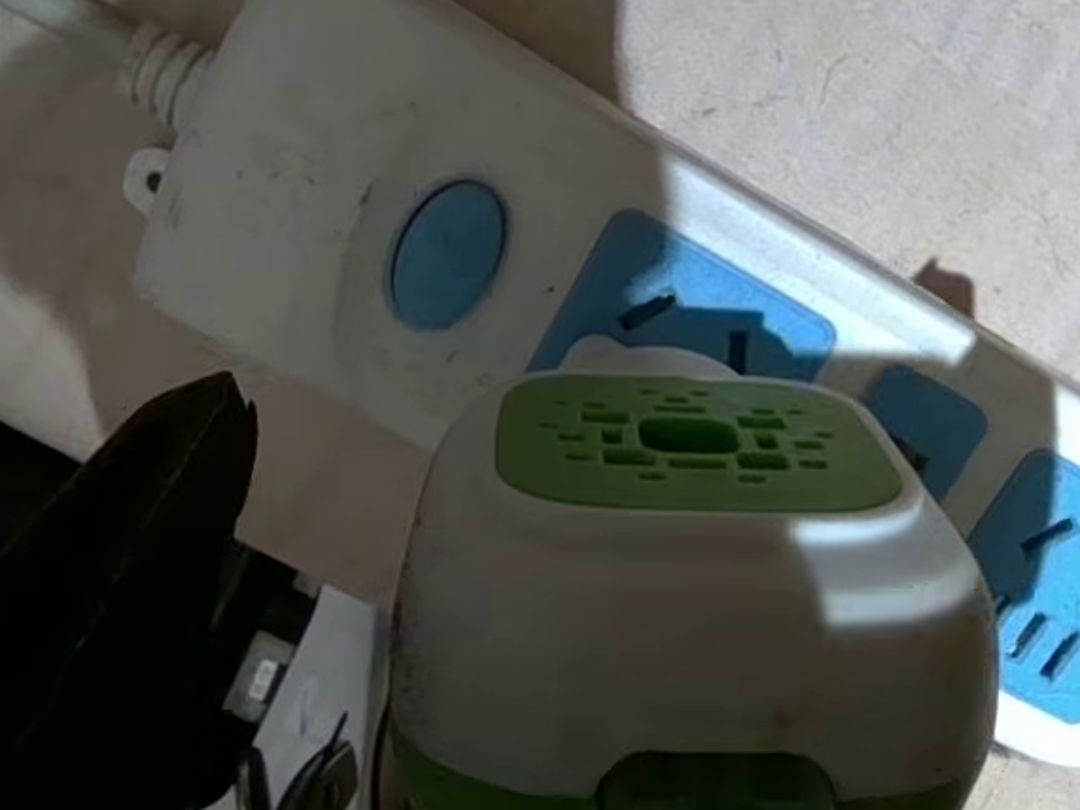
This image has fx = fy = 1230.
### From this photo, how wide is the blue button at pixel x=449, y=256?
around 1.3 centimetres

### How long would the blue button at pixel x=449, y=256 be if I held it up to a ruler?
around 2.1 centimetres

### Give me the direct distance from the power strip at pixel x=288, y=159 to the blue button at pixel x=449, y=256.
around 2.4 centimetres

